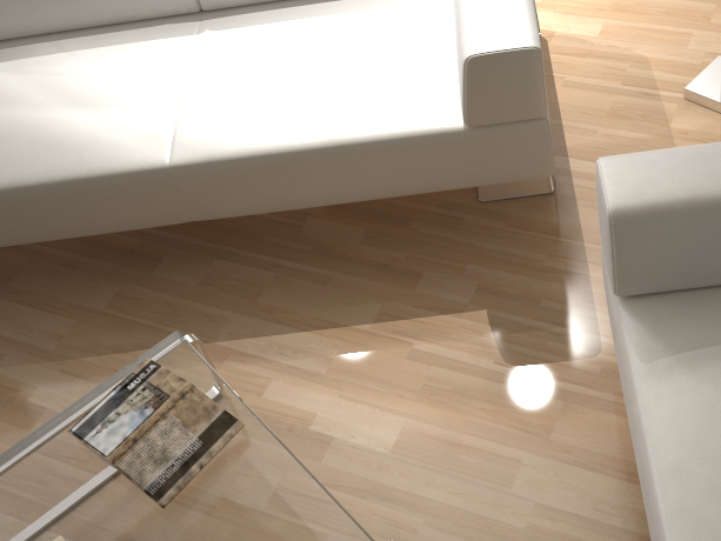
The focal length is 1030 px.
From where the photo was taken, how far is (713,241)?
5.84 feet

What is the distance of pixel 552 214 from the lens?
2.58 meters

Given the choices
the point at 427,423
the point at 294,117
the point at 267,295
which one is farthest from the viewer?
the point at 267,295

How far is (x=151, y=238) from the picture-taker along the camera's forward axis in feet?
9.26

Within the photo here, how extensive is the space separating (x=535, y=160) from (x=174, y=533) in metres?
1.11

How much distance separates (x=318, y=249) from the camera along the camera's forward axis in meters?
2.67

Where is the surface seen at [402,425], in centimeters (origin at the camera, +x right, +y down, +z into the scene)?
(9, 33, 227)

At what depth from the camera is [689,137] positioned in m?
2.66

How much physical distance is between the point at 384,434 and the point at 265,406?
29 centimetres

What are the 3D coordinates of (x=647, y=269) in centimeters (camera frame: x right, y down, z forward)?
(52, 0, 183)

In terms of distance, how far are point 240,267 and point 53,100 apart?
24.8 inches

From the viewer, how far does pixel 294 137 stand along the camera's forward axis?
7.80 feet

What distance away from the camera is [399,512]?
213 cm

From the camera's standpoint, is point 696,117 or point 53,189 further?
point 696,117

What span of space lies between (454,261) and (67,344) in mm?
971

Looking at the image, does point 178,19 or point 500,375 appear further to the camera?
point 178,19

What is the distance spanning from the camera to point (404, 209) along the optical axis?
2.70m

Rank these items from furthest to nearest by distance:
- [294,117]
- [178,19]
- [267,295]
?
1. [178,19]
2. [267,295]
3. [294,117]

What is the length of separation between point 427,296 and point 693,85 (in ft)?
3.21

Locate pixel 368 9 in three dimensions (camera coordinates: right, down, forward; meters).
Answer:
(0.02, -0.68, 2.64)

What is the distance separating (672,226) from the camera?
176 cm

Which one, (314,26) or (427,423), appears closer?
(427,423)

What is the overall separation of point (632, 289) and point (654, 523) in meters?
0.43
